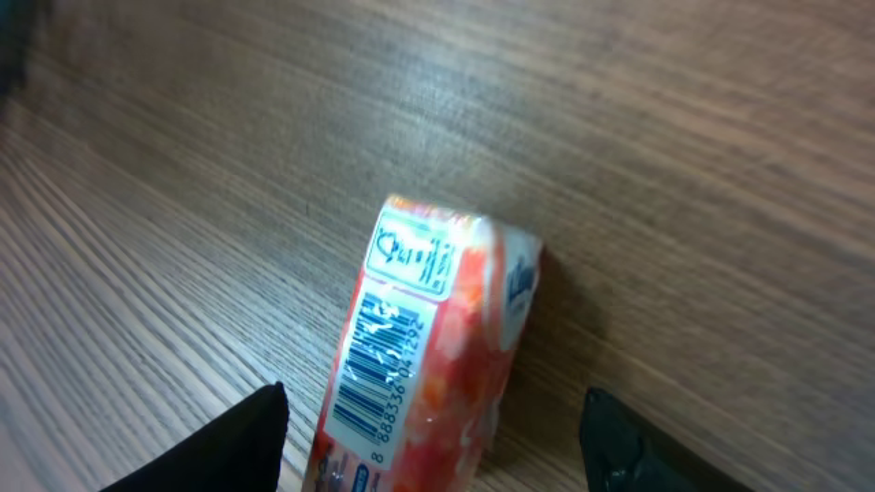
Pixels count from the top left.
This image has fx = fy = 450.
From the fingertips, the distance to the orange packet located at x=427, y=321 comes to 1.1 inches.
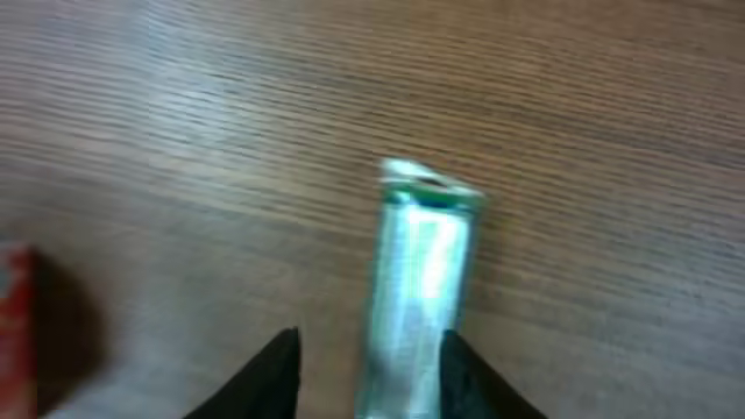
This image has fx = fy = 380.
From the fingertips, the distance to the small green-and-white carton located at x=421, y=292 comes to 0.9 inches.
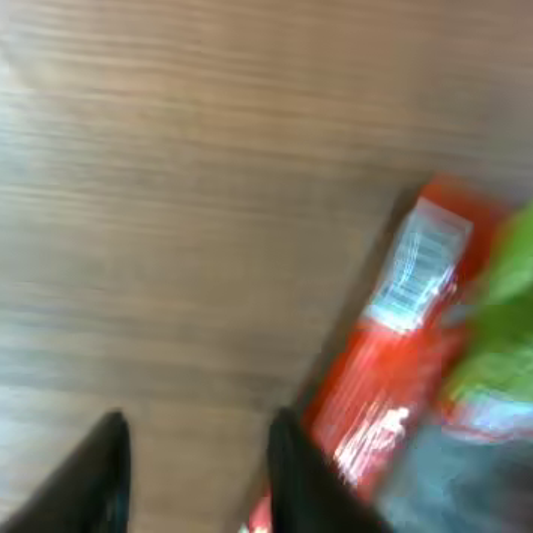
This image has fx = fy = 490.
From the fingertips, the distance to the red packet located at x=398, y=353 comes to 3.0 inches.
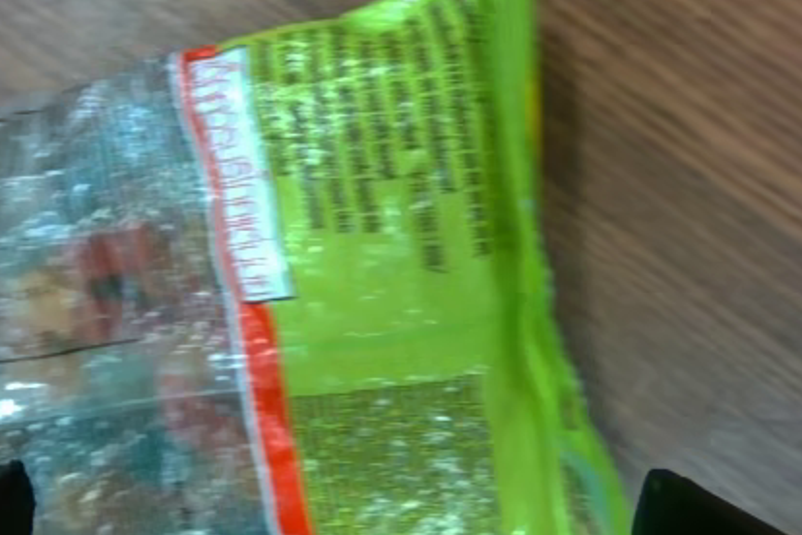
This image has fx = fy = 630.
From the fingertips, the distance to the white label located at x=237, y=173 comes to 2.5 inches.
